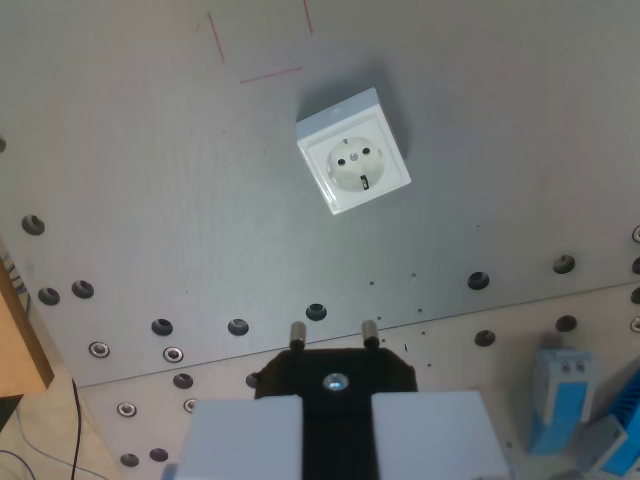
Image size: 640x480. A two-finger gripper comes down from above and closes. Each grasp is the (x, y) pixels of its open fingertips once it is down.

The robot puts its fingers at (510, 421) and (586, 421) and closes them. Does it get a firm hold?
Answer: Yes

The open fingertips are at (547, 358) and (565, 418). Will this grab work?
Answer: No

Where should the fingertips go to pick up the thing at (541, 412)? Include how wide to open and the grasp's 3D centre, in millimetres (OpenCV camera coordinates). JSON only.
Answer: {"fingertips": [[511, 397], [603, 386]], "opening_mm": 80, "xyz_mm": [211, 122, 545]}

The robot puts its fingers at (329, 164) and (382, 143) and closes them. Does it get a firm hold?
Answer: No

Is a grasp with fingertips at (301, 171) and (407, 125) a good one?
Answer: Yes

